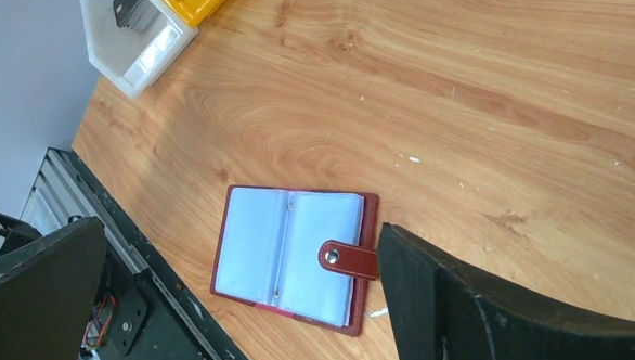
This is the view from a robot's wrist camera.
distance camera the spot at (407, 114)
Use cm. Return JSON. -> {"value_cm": 35}
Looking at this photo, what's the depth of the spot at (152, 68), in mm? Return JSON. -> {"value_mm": 514}
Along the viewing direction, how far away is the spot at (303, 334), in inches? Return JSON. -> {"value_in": 14}
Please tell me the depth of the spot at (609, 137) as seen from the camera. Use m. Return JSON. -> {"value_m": 0.28}
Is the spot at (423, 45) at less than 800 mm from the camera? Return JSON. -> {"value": true}
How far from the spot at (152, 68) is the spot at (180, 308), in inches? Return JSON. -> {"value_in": 11}
